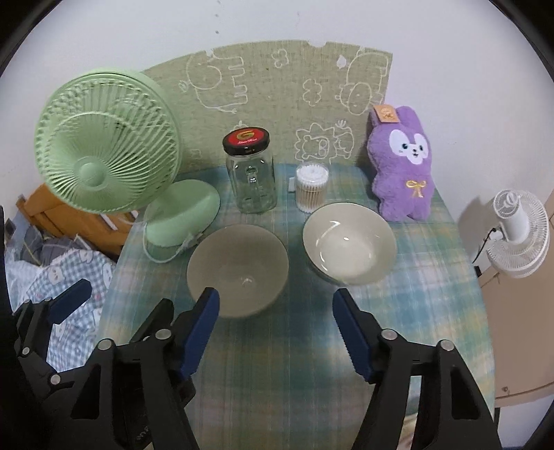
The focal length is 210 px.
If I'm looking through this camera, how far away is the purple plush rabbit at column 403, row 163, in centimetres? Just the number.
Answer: 30
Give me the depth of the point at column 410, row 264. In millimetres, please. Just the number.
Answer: 305
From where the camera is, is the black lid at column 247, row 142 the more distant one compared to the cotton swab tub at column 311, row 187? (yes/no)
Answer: No
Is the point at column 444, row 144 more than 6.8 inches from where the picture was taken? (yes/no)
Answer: Yes
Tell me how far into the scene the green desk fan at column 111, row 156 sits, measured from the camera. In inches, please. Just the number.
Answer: 6
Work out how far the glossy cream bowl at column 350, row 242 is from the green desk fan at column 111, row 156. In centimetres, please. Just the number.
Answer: 33
